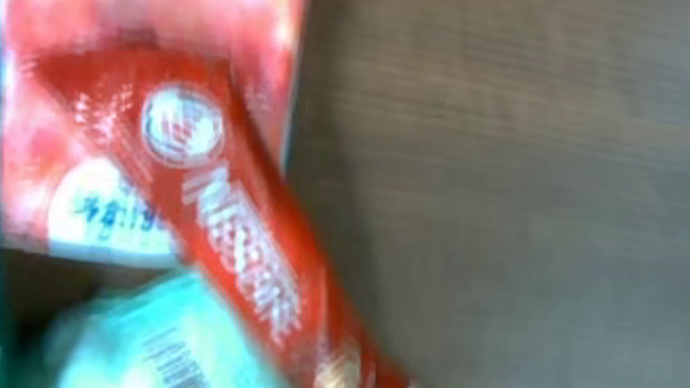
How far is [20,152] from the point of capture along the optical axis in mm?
150

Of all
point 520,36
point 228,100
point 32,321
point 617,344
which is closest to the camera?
point 228,100

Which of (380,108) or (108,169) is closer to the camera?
(108,169)

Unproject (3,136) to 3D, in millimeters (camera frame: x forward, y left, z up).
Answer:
(148, 68, 11)

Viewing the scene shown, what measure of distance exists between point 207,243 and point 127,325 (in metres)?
0.040

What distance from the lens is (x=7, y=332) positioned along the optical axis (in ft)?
0.559

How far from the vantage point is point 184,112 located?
141 millimetres

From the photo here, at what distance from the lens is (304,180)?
18.3cm

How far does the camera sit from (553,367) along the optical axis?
0.707 feet

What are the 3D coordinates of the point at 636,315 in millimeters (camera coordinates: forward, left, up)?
(209, -94, -39)

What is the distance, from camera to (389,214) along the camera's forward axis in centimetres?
18.8

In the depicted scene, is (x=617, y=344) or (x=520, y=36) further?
(x=617, y=344)

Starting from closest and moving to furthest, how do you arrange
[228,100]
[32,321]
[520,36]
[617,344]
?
[228,100] → [520,36] → [32,321] → [617,344]

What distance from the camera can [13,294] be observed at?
0.188 meters

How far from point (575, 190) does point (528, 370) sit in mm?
64

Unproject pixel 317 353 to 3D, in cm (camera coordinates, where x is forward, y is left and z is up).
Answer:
(17.9, 0.7, -4.2)

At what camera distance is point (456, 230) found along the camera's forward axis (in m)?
0.192

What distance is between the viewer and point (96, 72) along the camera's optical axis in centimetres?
13.8

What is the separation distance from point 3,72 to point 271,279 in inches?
2.68

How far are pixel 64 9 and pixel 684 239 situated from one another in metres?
0.175

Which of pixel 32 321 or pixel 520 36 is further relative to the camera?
pixel 32 321

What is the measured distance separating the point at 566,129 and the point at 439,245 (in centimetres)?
4.8

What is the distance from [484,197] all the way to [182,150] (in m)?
0.084
